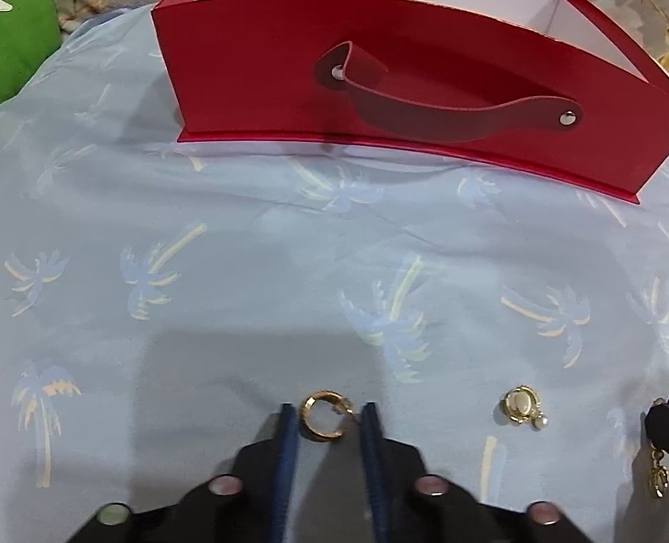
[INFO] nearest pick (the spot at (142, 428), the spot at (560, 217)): spot at (142, 428)
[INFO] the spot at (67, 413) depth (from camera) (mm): 116
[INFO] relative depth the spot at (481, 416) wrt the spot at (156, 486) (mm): 21
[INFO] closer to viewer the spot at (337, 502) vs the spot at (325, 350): spot at (337, 502)
